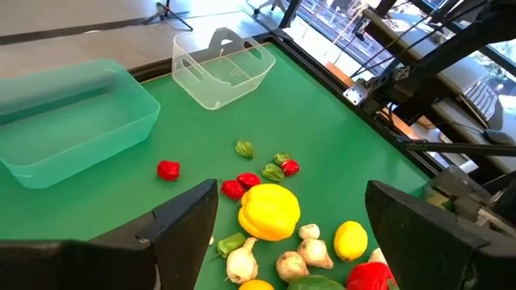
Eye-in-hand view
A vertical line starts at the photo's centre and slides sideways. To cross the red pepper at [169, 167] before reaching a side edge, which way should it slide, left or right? left
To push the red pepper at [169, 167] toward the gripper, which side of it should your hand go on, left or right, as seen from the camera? left
